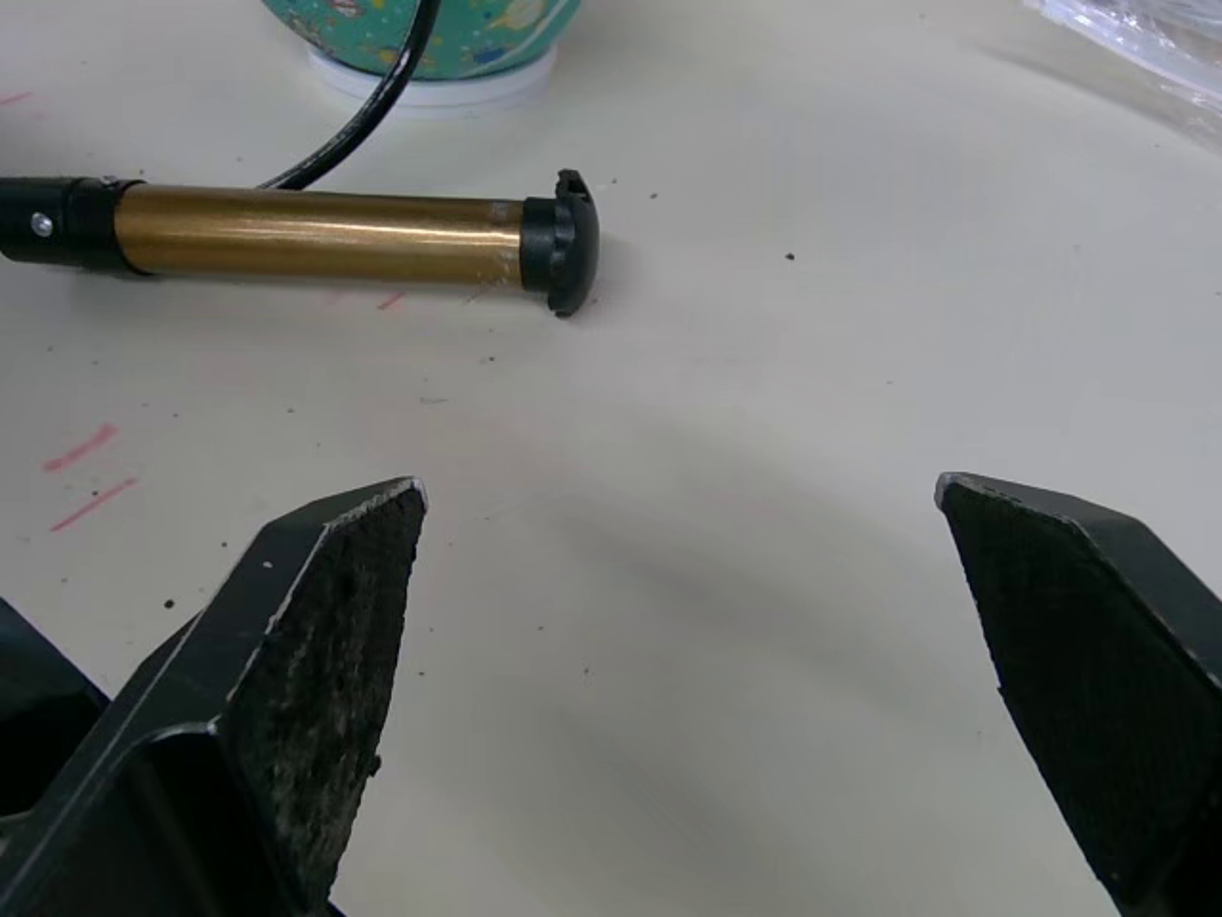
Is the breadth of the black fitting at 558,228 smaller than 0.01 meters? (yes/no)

no

